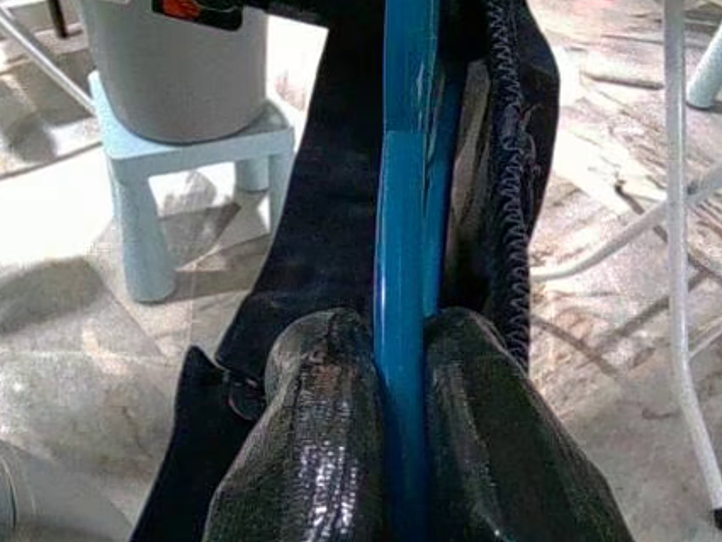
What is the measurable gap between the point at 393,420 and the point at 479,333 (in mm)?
15

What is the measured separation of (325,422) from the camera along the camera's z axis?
66 mm

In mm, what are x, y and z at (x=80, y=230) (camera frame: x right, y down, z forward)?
(-532, -76, 1334)

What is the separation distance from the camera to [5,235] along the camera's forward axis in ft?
4.345

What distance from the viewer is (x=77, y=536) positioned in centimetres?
37.3

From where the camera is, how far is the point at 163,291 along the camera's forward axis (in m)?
1.192

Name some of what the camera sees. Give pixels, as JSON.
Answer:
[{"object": "blue hanger", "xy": [406, 255]}]

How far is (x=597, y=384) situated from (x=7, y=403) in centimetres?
91.8

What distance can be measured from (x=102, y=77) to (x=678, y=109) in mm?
783

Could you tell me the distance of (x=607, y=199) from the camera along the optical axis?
1.442 metres

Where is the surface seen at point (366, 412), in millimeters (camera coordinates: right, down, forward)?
(0, 14, 69)

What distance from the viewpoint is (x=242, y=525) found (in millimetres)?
60

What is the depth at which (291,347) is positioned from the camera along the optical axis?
82 mm

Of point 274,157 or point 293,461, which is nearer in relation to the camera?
point 293,461

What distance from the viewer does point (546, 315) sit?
1201mm

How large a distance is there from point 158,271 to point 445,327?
1148 millimetres

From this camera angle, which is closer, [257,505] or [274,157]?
[257,505]

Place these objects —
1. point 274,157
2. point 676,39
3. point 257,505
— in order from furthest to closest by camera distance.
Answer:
1. point 274,157
2. point 676,39
3. point 257,505
